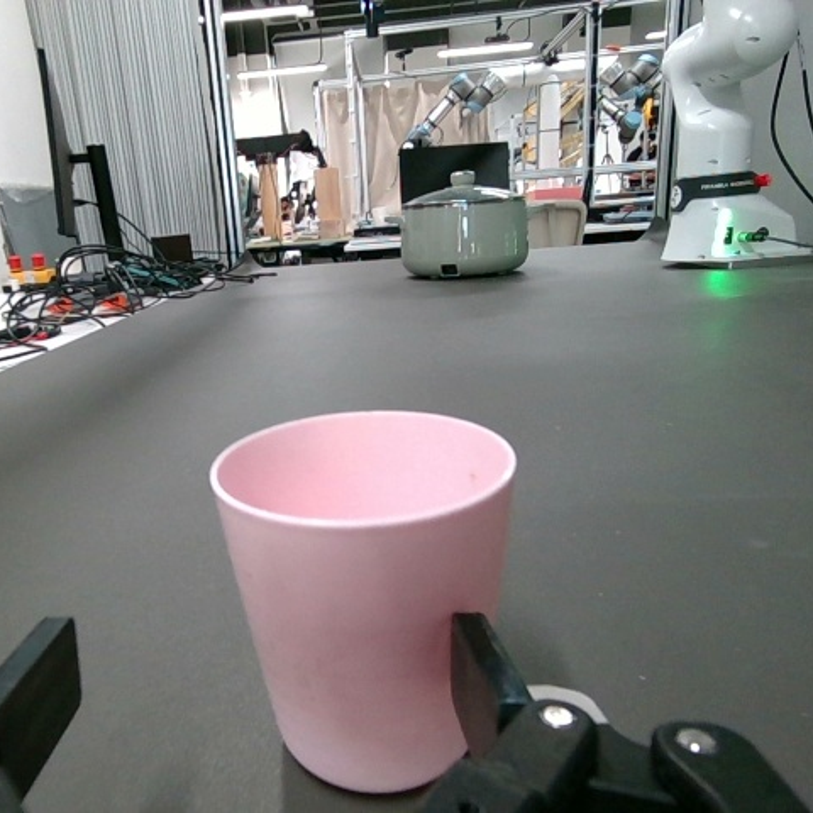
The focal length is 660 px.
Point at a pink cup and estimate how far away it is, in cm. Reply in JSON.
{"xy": [370, 576], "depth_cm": 13.2}
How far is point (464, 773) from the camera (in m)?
0.086
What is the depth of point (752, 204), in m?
1.065
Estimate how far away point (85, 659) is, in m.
0.227
